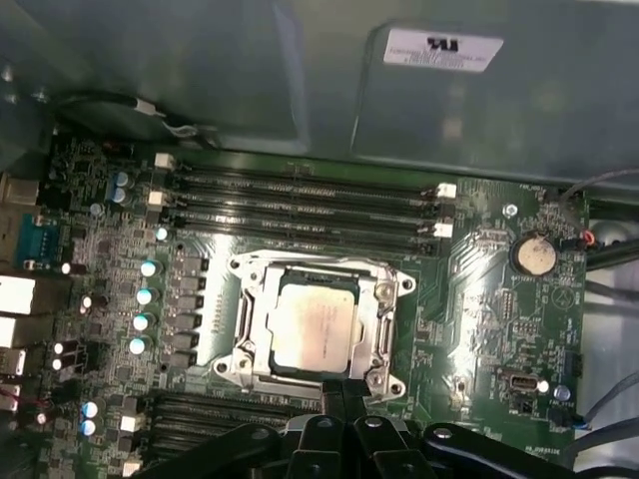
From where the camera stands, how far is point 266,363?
0.210 metres

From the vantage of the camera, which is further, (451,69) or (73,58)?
(73,58)

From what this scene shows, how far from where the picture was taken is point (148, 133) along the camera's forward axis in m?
0.216

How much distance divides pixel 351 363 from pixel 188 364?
88mm

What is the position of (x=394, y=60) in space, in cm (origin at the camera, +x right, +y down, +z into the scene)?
(2.3, -5.6, 12.0)

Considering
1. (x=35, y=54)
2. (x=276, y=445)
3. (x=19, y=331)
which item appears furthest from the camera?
(x=19, y=331)

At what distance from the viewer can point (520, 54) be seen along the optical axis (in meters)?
0.109

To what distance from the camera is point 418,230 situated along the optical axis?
21.6 centimetres

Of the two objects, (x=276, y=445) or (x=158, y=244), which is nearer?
(x=276, y=445)

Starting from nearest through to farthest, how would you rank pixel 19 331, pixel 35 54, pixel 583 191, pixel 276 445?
1. pixel 276 445
2. pixel 35 54
3. pixel 19 331
4. pixel 583 191

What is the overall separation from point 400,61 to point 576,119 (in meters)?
0.073

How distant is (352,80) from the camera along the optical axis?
0.445ft

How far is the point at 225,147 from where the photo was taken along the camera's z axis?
228 mm

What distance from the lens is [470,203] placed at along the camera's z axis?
0.726ft

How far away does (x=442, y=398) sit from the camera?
0.700 feet

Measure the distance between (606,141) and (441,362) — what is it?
13.0 centimetres

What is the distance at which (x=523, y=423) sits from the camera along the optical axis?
0.694 ft

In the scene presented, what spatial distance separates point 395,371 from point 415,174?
4.31 inches

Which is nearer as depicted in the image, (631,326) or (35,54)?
(35,54)

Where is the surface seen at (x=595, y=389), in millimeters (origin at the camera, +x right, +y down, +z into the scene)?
(160, 83, 225)

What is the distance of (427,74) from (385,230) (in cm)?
10.4

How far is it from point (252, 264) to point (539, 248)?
156mm

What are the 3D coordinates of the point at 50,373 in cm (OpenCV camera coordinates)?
(-14.8, 7.1, 21.6)
